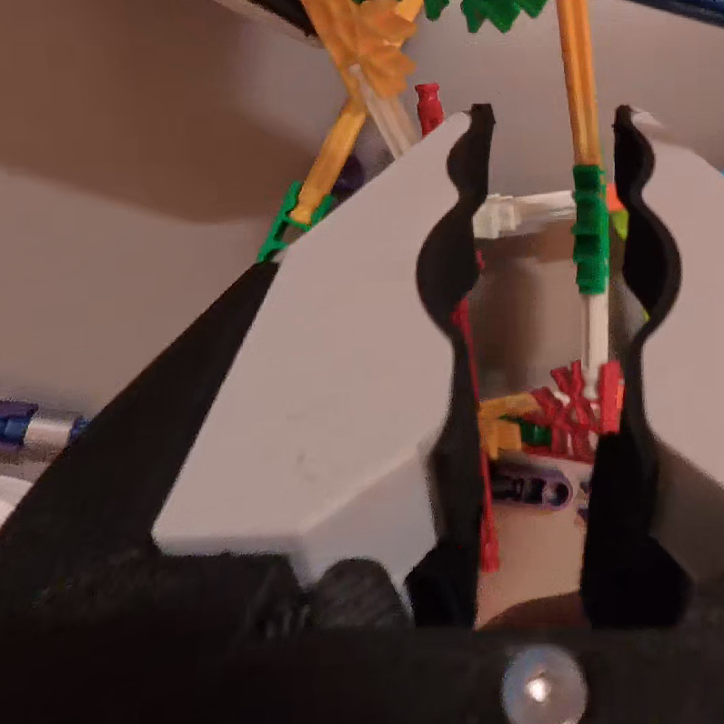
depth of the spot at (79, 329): 21.1 centimetres
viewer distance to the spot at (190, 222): 20.5 centimetres
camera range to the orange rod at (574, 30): 11.9 centimetres
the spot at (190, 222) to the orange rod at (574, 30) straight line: 11.9 centimetres
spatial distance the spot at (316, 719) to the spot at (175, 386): 3.9 centimetres
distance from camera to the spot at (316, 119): 19.9 centimetres
